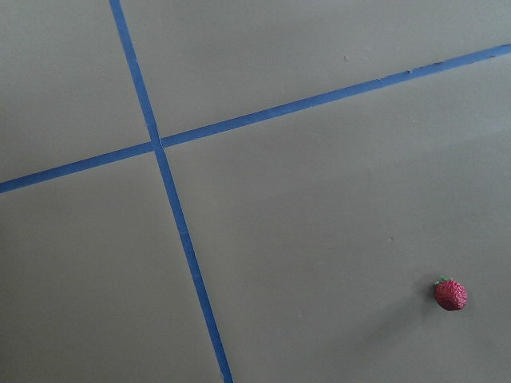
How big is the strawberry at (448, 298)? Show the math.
True size ~ 3.0 cm
Opposite edges: (445, 309), (454, 281)
Apparent size = sqrt((454 - 445)**2 + (309 - 281)**2) = 29 px
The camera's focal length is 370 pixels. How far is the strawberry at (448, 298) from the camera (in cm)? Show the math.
Depth = focal length * true size / apparent size = 370 * 3.0 / 29 = 38.3 cm
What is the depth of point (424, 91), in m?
0.379
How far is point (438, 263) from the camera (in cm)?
39.2
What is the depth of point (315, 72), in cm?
37.3
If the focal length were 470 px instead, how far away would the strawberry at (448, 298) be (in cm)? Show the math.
Depth = focal length * true size / apparent size = 470 * 3.0 / 29 = 48.6 cm
